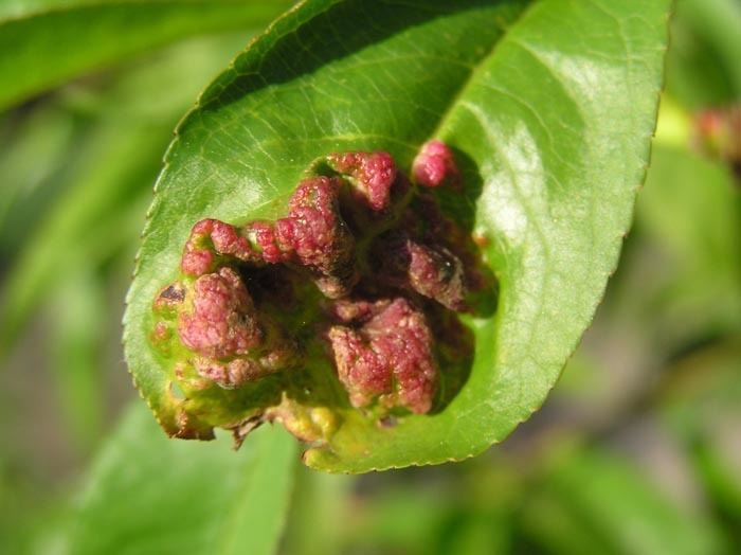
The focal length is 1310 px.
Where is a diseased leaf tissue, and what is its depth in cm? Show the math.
Position in the image: (325, 303)
Opposite edges: (176, 379), (462, 230)
Size in pixels = √((462 - 176)² + (379 - 230)²) = 322 px
Actual size ≈ 2.3 cm
Depth = focal length · actual size / size in pixels = 1310 · 2.3 / 322 = 9.4 cm
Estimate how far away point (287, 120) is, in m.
0.092
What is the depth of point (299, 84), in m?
0.094
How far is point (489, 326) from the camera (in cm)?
9.6
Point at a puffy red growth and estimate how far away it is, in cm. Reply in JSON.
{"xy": [320, 235], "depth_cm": 8.8}
